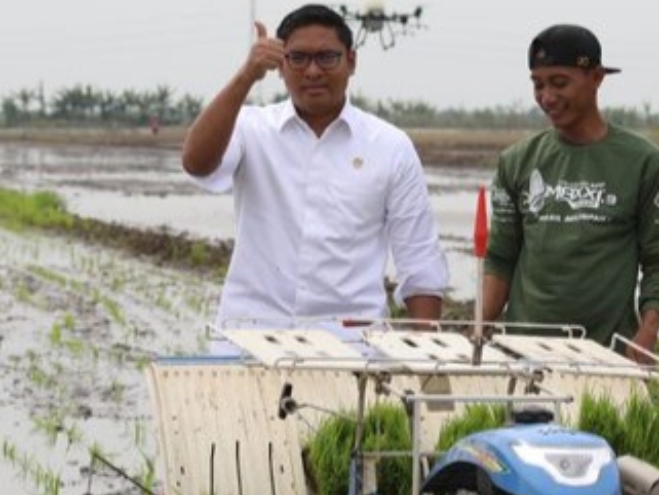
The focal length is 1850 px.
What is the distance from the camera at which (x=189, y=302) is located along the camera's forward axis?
1531 cm

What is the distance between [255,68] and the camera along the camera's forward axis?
4792 millimetres

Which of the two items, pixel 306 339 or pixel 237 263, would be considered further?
pixel 237 263

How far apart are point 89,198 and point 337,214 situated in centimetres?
2788

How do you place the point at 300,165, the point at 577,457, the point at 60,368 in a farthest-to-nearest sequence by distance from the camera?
the point at 60,368 → the point at 300,165 → the point at 577,457

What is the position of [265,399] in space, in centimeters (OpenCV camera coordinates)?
(-16, 39, 479)

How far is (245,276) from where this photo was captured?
17.0 ft

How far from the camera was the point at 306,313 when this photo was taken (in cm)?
510

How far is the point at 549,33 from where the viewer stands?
524cm

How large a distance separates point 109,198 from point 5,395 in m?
22.5

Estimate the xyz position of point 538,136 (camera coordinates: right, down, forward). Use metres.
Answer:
(0.62, -0.33, 5.50)

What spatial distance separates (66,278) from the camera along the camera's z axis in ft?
57.9

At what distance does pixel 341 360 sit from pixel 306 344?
1.18 feet

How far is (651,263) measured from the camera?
211 inches

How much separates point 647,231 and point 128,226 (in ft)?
62.0

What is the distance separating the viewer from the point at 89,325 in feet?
45.4

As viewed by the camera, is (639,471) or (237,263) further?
(237,263)

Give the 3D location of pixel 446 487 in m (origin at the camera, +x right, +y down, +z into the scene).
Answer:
(0.25, 0.52, 4.03)

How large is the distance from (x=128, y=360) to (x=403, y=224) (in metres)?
6.88

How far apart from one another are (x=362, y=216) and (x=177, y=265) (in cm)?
1378

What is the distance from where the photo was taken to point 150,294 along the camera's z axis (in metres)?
16.0

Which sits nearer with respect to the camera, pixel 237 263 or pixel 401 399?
pixel 401 399

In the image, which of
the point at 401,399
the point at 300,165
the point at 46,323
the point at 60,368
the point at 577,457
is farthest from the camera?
the point at 46,323
